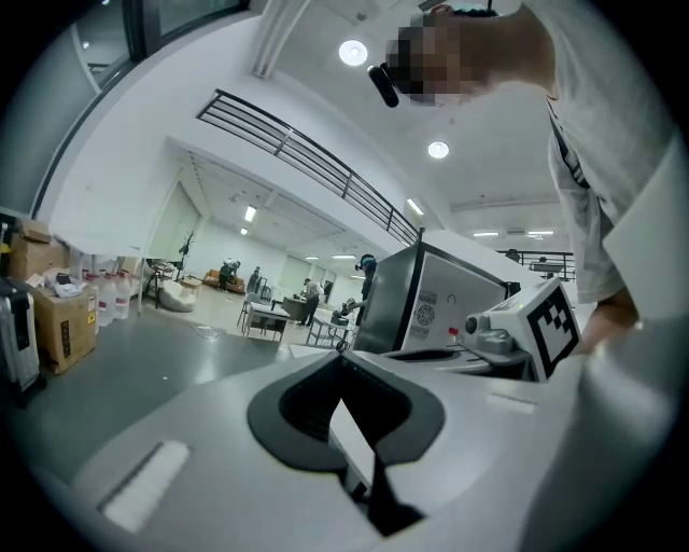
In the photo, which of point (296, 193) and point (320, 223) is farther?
point (320, 223)

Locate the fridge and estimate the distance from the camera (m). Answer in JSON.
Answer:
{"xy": [431, 302], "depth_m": 0.600}

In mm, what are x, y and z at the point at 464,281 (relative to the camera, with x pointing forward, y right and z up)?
(483, 441, -42)

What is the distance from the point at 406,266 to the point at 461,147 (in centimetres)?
561.5

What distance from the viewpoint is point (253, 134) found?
2074 mm

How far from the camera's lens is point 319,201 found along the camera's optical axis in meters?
2.729

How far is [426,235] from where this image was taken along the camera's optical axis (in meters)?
4.764

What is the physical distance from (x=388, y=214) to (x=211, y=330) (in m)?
4.554

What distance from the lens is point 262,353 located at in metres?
1.927

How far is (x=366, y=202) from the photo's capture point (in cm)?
368.5

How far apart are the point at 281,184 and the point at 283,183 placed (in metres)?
0.045

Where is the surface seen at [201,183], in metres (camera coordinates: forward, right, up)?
(3.099, -3.510, 2.214)

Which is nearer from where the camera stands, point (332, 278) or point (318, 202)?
point (318, 202)

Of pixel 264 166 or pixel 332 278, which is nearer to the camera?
pixel 264 166

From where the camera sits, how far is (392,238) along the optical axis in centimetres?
402.6

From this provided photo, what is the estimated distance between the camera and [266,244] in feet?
20.521

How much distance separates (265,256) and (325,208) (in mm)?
4445

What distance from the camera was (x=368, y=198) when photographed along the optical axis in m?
3.729
